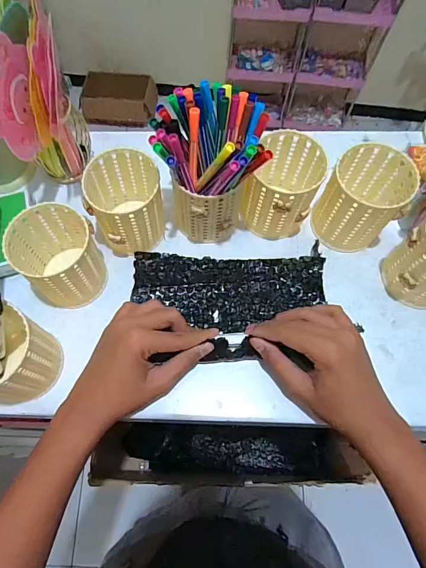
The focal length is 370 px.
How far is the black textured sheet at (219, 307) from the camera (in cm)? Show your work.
Edge pixels: (130, 300), (325, 300)
Real size: about 22.6 cm
Size in pixels = 325 - 130 = 195 px
Distance from the camera = focal length * real size / size in pixels = 370 * 22.6 / 195 = 42.9 cm
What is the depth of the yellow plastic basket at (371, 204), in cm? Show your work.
Edge pixels: (392, 147), (338, 251)
Real size: about 13.7 cm
Size in pixels = sqrt((392 - 338)^2 + (251 - 147)^2) = 117 px
Distance from the camera = focal length * real size / size in pixels = 370 * 13.7 / 117 = 43.3 cm
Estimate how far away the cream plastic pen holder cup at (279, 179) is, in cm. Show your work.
Edge pixels: (303, 132), (263, 238)
Real size: about 13.5 cm
Size in pixels = sqrt((303 - 263)^2 + (238 - 132)^2) = 113 px
Distance from the camera = focal length * real size / size in pixels = 370 * 13.5 / 113 = 44.2 cm
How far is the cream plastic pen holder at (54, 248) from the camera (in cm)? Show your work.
Edge pixels: (54, 202), (54, 307)
Real size: about 11.8 cm
Size in pixels = 307 - 202 = 105 px
Distance from the camera = focal length * real size / size in pixels = 370 * 11.8 / 105 = 41.6 cm
